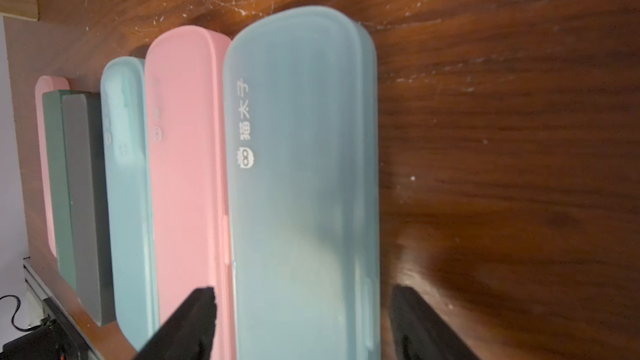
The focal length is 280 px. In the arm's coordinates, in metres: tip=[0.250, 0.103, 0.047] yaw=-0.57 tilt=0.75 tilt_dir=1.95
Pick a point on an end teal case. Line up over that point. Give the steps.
End teal case: pixel (302, 152)
Going straight down, the gripper lands at: (335, 282)
Offset right in the image ~ -0.015 m
Offset up in the image ~ 0.046 m
Image right, in the arm's axes = (cos(yaw), sin(yaw)) = (cos(-0.57), sin(-0.57)) = (0.842, -0.540)
Image up, in the arm's axes = (-sin(yaw), cos(yaw)) = (0.540, 0.842)
Move = offset right * image right + offset up * image up = -0.015 * (0.842, -0.540) + 0.046 * (0.540, 0.842) = (0.012, 0.047) m
Goal = tip + move = (0.250, 0.103) + (0.012, 0.047) = (0.262, 0.150) m
Length of the move = sqrt(0.012**2 + 0.047**2) = 0.049 m
Lined up already (within 0.02 m)? 0.049 >= 0.02, so no
